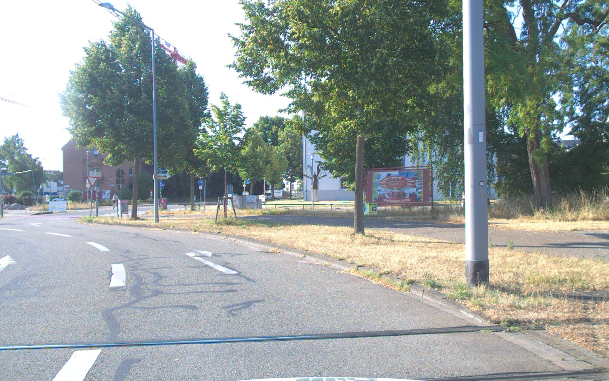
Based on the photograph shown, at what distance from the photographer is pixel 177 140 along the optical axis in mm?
29471

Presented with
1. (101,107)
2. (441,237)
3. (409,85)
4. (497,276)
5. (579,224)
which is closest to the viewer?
(497,276)

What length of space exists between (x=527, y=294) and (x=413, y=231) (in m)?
10.6

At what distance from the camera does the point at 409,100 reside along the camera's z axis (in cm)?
1303

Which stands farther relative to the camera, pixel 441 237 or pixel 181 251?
pixel 441 237

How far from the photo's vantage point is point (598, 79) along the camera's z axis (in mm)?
25763

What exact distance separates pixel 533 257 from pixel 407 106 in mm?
4975

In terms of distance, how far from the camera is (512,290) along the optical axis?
7679mm

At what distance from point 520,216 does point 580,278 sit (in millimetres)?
13345

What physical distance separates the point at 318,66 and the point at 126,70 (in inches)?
721

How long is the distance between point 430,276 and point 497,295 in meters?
1.44

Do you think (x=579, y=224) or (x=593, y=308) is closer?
(x=593, y=308)

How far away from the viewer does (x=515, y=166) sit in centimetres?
3052

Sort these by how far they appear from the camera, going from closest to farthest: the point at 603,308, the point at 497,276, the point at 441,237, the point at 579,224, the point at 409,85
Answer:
the point at 603,308 < the point at 497,276 < the point at 409,85 < the point at 441,237 < the point at 579,224

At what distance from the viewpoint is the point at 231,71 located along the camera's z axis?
16.6 m

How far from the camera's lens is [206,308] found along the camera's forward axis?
272 inches

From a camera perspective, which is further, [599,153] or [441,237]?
[599,153]

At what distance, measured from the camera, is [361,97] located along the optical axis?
12549 millimetres

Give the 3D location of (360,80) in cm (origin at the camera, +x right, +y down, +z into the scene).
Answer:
(129, -260, 1306)

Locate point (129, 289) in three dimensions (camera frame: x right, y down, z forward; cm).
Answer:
(-293, 159, 835)

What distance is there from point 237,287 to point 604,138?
2213 centimetres

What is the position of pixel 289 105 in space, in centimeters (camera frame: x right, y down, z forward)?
(-66, -255, 1676)

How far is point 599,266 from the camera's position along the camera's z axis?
9.70m
